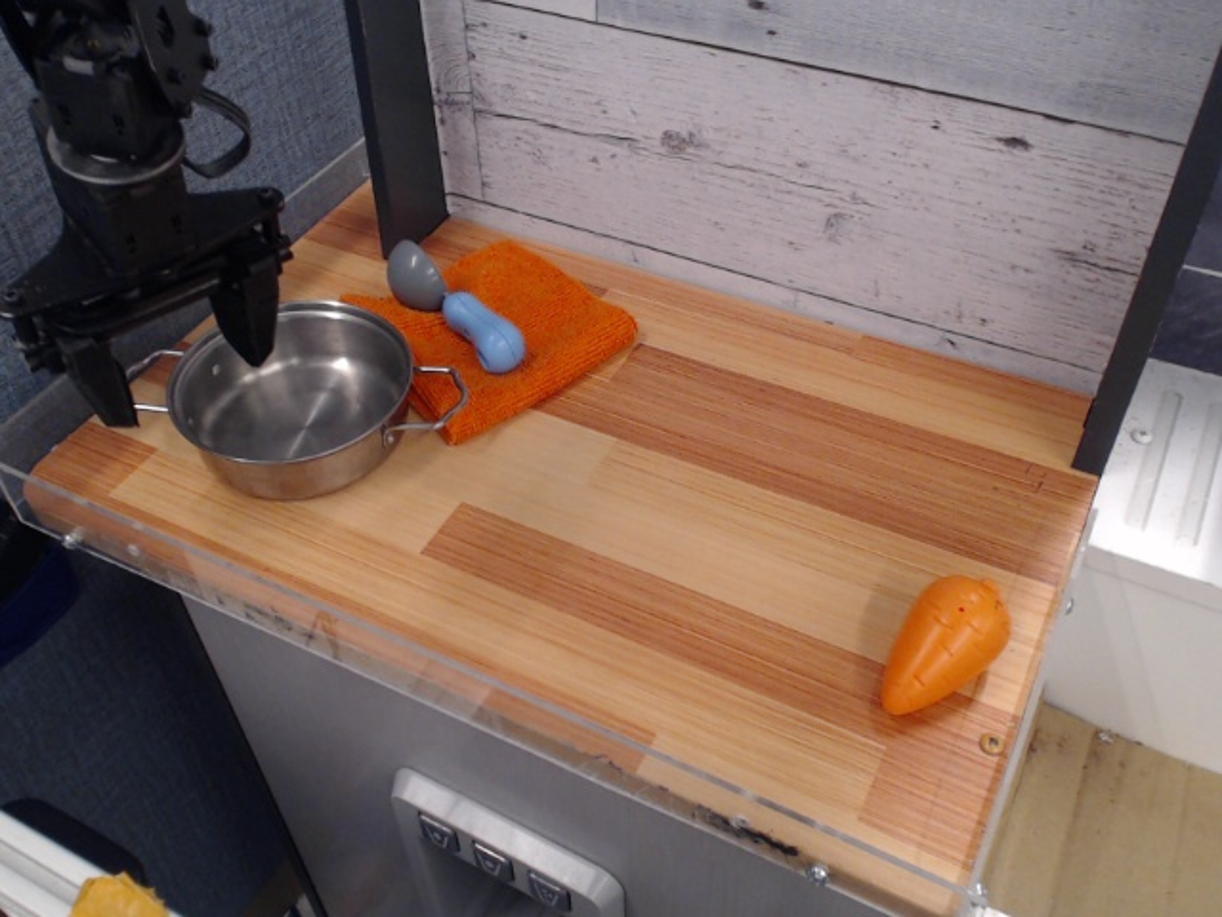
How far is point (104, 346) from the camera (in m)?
0.394
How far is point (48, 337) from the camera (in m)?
0.391
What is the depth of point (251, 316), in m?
0.434
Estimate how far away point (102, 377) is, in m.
0.402
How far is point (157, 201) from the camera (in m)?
0.375
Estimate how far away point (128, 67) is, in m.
0.332
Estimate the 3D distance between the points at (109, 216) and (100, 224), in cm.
1.0
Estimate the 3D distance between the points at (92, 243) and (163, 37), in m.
0.091
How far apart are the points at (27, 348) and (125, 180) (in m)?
0.075
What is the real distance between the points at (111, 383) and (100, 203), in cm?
7.1
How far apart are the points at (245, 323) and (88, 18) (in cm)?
12.8
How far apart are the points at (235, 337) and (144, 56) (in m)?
0.138
